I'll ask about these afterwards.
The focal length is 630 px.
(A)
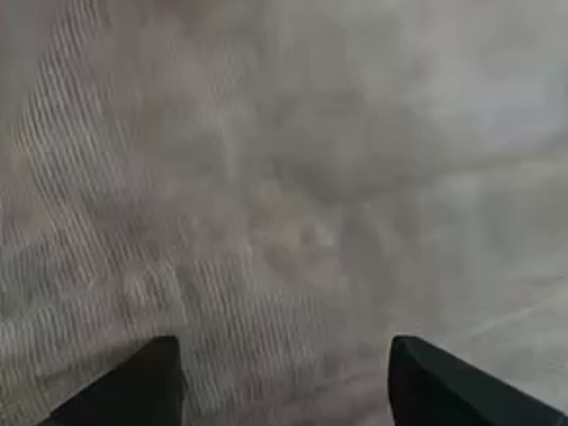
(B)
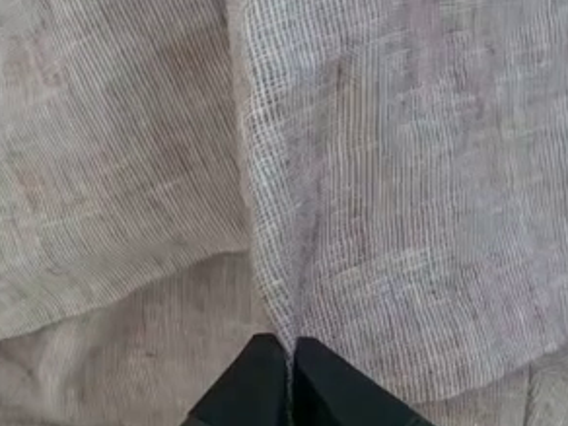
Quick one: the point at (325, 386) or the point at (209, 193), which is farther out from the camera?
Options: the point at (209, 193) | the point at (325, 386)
the point at (209, 193)
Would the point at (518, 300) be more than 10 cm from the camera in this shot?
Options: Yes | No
Yes
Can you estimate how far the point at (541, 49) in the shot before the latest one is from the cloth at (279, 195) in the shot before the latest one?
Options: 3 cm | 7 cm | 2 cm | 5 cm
7 cm
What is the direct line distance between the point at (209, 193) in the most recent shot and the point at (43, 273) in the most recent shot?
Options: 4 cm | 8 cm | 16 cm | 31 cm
4 cm
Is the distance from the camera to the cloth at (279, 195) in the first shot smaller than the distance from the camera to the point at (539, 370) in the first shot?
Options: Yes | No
Yes
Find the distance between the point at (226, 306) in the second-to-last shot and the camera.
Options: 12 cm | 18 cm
12 cm
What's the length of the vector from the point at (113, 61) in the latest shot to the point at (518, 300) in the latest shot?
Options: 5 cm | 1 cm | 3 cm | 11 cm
11 cm
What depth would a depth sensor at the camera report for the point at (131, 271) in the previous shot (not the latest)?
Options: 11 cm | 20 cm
11 cm
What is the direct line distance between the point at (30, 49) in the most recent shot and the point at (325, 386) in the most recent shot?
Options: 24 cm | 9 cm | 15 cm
9 cm
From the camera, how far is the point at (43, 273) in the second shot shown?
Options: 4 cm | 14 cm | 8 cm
14 cm
